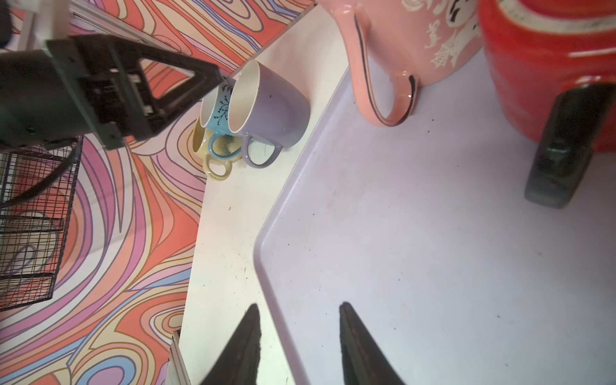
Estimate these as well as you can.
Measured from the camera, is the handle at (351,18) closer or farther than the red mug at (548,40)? farther
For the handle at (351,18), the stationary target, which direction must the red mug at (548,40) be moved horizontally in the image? left
